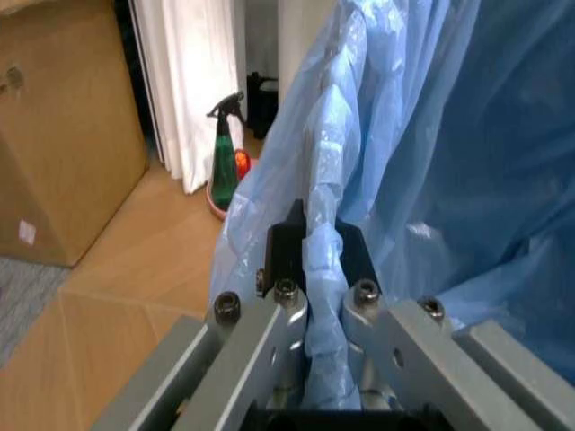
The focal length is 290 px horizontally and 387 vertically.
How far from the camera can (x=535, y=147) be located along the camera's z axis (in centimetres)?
18.6

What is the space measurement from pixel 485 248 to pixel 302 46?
0.57 meters

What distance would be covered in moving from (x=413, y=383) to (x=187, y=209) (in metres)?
0.79

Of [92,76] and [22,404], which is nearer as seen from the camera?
[22,404]

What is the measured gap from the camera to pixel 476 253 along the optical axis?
22.7 cm

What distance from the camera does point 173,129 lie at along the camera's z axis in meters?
0.77

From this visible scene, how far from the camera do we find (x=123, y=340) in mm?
563

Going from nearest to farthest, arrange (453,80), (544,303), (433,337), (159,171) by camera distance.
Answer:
1. (433,337)
2. (453,80)
3. (544,303)
4. (159,171)

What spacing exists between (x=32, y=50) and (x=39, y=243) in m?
0.30

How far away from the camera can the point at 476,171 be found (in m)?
0.21

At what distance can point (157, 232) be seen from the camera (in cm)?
74.2

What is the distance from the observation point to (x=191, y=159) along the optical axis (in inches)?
30.86

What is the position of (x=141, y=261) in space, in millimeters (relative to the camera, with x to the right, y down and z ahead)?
(-340, 79, 681)

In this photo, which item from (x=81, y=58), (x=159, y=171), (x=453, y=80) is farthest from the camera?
(x=159, y=171)

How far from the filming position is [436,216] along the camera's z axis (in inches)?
9.05

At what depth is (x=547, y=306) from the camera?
20.3cm

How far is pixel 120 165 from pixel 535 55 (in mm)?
842

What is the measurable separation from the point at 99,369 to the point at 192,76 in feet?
1.70

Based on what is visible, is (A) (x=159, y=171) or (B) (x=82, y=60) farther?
(A) (x=159, y=171)

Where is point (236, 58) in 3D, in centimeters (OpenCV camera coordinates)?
(-13.1, -31.3, 76.8)

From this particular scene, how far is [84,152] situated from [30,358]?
32.7 cm

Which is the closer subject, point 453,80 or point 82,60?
point 453,80

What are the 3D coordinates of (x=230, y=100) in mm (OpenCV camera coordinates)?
(-132, -207, 688)
